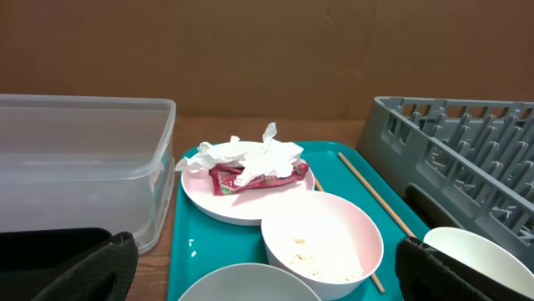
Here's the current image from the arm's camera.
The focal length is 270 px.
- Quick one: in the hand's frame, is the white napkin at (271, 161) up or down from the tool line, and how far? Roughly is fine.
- down: 11 centimetres
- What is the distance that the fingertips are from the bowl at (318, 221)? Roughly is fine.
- 24 centimetres
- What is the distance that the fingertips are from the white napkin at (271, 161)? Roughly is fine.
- 28 centimetres
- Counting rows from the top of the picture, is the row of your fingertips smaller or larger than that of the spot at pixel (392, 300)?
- smaller
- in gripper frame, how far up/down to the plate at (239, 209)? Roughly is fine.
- down: 15 centimetres
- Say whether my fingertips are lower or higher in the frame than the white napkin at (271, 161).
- lower
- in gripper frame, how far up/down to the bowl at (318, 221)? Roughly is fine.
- down: 15 centimetres
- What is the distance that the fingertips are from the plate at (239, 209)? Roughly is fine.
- 26 centimetres
